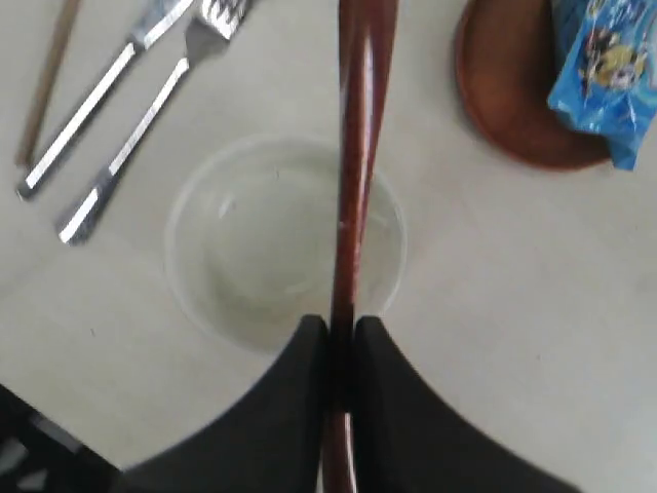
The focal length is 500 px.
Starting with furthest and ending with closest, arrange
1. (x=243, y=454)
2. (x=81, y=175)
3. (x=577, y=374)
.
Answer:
(x=577, y=374)
(x=81, y=175)
(x=243, y=454)

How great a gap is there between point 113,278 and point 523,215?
273 mm

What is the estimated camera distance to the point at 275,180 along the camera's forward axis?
31.6cm

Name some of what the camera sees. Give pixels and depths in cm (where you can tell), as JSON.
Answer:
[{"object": "spoon", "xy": [354, 154]}, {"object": "plate", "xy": [513, 103], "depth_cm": 34.2}, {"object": "bowl", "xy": [257, 257], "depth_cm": 31.7}]

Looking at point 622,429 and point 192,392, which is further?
point 622,429

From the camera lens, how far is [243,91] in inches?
12.32

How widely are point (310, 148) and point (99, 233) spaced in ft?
0.452

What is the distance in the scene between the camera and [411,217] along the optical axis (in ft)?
1.111

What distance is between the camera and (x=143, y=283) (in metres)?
0.312

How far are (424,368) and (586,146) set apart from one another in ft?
0.627

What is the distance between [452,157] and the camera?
341 millimetres

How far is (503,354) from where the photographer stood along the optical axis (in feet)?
1.190

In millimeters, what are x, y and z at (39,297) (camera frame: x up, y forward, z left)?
(-42, 303, 171)

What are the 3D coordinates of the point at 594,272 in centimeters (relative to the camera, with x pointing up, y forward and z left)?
(-3.4, 37.1, -19.4)

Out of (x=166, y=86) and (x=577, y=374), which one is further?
(x=577, y=374)

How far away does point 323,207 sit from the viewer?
0.321 metres

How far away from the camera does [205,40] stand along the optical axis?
30.6cm

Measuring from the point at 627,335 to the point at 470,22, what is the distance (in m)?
0.257
